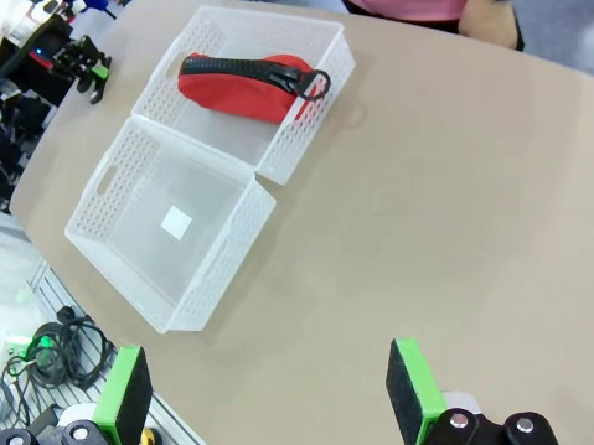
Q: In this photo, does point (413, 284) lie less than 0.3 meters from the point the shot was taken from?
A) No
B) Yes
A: A
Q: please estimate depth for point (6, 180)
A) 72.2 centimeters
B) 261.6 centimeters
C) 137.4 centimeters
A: B
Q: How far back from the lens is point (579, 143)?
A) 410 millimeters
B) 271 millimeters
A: A
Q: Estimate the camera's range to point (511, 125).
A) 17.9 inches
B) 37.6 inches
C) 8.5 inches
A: A
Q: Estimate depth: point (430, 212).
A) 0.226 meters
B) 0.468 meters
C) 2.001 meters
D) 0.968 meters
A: B
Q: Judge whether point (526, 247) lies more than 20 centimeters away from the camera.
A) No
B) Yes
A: B
